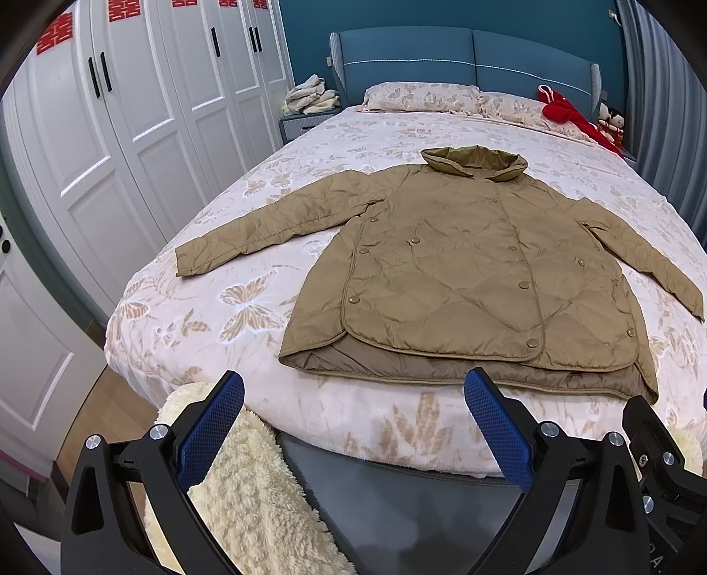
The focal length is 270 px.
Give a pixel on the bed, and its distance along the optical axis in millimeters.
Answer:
[274,411], 265 millimeters

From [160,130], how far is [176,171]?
235 millimetres

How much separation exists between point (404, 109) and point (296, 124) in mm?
856

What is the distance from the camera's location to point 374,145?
2.643 ft

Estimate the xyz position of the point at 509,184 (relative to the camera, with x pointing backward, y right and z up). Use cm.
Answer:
(-50.2, 34.3, 24.9)

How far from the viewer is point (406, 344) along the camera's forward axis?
0.255 metres

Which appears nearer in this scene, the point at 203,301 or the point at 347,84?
the point at 203,301

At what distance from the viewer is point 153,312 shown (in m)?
0.377

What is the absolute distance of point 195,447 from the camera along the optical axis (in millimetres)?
66

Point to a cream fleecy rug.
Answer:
(251, 495)

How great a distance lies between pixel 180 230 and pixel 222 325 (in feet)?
3.569

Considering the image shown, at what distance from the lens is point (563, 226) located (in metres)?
0.384

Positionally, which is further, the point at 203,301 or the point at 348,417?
the point at 203,301

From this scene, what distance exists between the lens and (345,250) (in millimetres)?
396

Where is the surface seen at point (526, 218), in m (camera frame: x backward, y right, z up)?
(-0.402, 0.304, 0.138)

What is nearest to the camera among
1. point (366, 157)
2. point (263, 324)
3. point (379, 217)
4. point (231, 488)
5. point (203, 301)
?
point (231, 488)

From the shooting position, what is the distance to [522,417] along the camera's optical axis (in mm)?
72

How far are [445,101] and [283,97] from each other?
1.251 meters

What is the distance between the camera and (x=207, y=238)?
1.561ft

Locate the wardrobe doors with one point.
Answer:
(132, 132)
